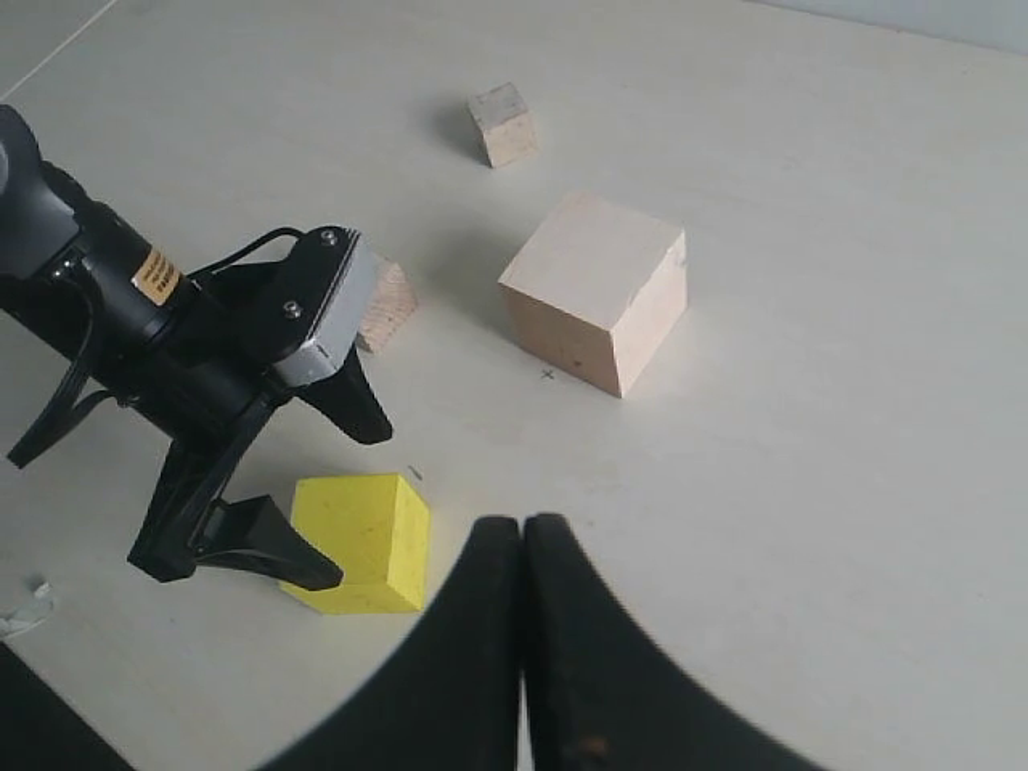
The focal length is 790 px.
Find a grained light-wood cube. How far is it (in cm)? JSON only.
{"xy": [595, 288], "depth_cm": 44.8}
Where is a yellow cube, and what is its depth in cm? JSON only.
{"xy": [365, 522], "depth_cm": 42.0}
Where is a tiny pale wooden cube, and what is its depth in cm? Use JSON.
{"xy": [501, 116], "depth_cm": 59.9}
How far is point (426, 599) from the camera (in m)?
0.455
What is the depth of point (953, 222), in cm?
52.0
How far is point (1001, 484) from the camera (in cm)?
42.9
